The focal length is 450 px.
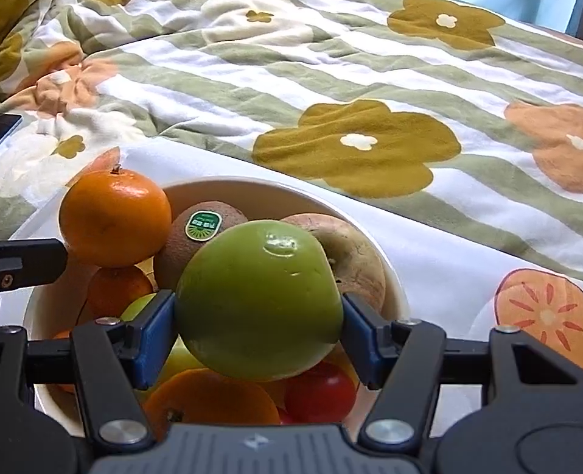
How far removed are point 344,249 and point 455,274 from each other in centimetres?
11.3

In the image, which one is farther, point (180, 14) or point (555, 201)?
point (180, 14)

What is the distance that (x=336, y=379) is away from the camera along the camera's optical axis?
20.6 cm

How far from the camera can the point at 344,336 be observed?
0.127m

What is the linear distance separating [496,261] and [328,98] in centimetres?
54.0

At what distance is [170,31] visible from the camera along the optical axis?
0.936m

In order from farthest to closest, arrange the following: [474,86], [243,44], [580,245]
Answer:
[243,44] > [474,86] > [580,245]

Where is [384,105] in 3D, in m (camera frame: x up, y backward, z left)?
(0.218, -0.728, -0.159)

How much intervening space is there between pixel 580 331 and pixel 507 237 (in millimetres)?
306

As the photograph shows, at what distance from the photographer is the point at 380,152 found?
64.3 centimetres

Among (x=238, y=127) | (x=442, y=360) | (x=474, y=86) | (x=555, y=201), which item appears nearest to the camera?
(x=442, y=360)

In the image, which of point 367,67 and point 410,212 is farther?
point 367,67

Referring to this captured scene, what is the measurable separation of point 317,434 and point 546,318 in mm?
261

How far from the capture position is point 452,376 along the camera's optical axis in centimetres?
9.3

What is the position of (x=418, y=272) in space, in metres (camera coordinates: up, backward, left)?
(-0.024, -0.287, -0.082)

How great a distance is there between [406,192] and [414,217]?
4.1 cm

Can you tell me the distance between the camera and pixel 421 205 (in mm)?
556

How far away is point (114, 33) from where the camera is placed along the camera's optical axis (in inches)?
34.91

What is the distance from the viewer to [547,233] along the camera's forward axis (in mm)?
552

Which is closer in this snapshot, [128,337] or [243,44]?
[128,337]

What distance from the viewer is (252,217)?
28.3 centimetres

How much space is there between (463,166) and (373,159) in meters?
0.135

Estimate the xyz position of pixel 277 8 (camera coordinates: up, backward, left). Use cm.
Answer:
(53.0, -96.6, 2.5)
